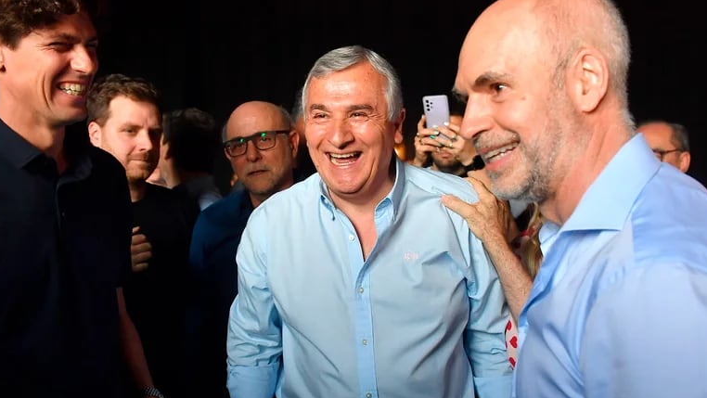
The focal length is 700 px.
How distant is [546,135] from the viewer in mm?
1049

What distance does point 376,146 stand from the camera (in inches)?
72.5

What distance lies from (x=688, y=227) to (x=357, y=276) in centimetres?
101

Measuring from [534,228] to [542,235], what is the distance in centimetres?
111

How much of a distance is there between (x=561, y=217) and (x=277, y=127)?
1.73 m

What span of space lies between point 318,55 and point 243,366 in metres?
5.35

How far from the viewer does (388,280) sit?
174 centimetres

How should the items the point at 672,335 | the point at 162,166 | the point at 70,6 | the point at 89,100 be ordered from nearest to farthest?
the point at 672,335, the point at 70,6, the point at 89,100, the point at 162,166

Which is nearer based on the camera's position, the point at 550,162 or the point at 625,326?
the point at 625,326

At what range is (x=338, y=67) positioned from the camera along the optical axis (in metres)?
1.84

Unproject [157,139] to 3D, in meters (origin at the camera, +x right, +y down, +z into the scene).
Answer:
(-0.71, -0.21, 2.48)

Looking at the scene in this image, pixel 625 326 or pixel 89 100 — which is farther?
pixel 89 100

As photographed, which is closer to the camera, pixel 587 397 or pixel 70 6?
pixel 587 397

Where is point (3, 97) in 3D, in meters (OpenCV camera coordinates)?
(-0.67, -0.19, 1.31)

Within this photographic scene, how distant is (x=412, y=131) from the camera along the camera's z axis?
6701mm

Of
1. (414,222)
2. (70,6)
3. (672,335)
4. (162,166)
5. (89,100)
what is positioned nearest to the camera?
(672,335)

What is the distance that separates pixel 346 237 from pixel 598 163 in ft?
2.88

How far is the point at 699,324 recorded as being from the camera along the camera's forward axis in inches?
29.4

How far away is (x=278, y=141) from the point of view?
2696 millimetres

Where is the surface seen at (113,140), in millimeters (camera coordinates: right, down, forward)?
(-838, -204, 2407)

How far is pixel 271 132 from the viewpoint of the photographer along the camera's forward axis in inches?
106

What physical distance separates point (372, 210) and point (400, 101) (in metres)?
0.31

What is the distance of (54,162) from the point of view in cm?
132
